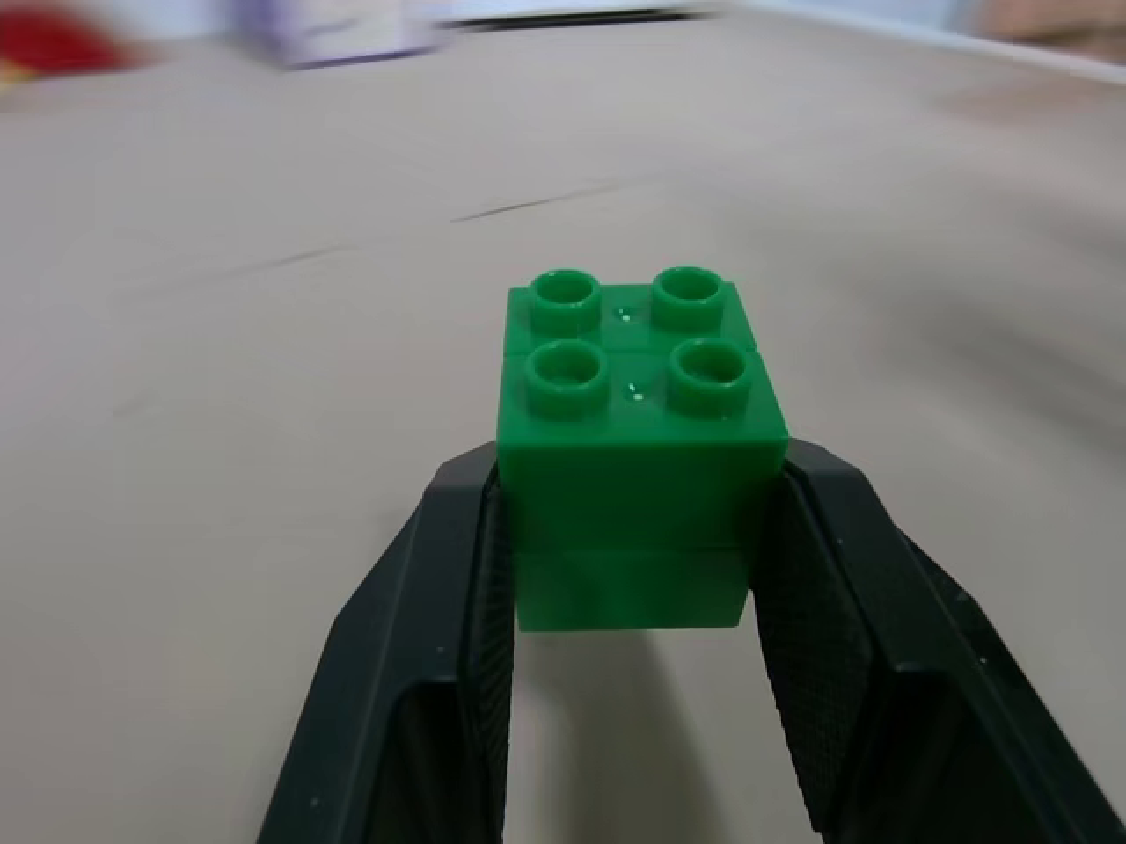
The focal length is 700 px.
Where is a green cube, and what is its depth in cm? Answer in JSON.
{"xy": [643, 429], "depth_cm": 7.7}
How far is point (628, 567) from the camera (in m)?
0.091
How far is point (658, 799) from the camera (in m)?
0.099
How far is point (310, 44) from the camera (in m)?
0.427
